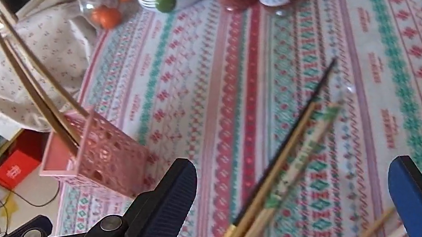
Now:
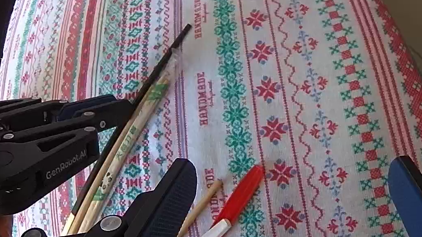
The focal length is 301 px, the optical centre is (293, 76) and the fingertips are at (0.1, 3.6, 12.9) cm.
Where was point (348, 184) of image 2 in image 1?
out of view
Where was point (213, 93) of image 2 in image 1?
[397, 125]
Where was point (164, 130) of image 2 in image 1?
[354, 152]
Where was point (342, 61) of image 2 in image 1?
out of view
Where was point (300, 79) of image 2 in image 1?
out of view
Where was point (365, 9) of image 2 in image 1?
out of view
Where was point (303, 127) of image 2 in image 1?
out of view
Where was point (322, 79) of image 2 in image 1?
out of view
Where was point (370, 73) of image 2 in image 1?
out of view
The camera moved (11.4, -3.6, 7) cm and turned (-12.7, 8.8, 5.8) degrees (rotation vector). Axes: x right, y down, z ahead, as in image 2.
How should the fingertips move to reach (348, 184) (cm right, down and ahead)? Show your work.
Match in image 1: out of view, so can't triangulate
Estimated depth ≈ 16.9 cm
Right of the camera ≈ 3.2 cm
Down from the camera ≈ 6.5 cm
Offset = (right, down, depth) - fingertips = (3.2, 6.5, 16.9) - (0.1, 3.6, 12.9) = (3.1, 2.9, 4.0) cm
Between the fingers? no
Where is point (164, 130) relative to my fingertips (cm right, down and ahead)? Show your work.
Match in image 1: (354, 152)
Lens distortion: too large to triangulate
Estimated depth ≈ 20.9 cm
Right of the camera ≈ -9.7 cm
Down from the camera ≈ 4.1 cm
Offset = (right, down, depth) - fingertips = (-9.7, 4.1, 20.9) - (0.1, 3.6, 12.9) = (-9.8, 0.5, 8.0) cm
Between the fingers? no
